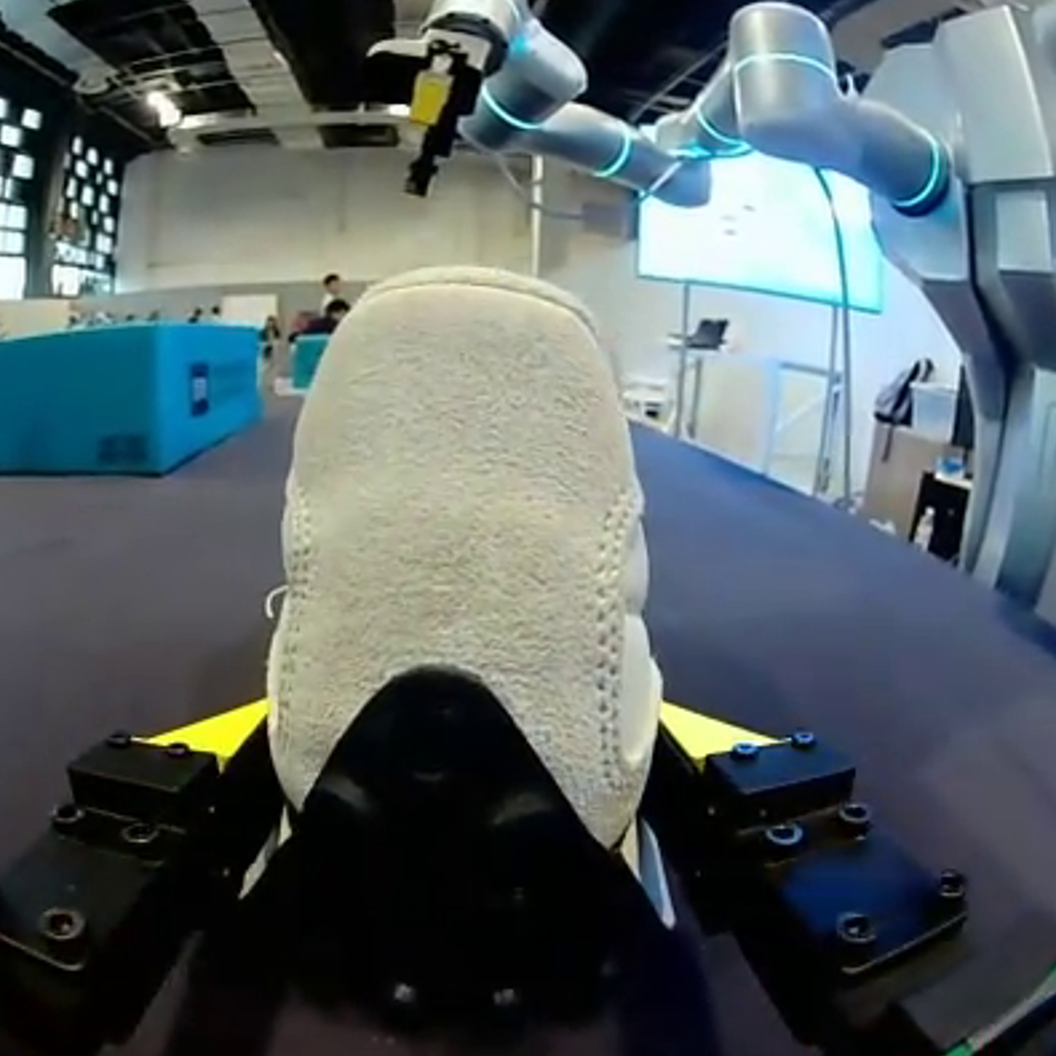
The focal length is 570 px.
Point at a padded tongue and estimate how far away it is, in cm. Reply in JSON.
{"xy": [461, 533], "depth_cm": 8.0}
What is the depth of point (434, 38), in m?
0.390
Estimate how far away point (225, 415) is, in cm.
64.1
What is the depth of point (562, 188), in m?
5.737
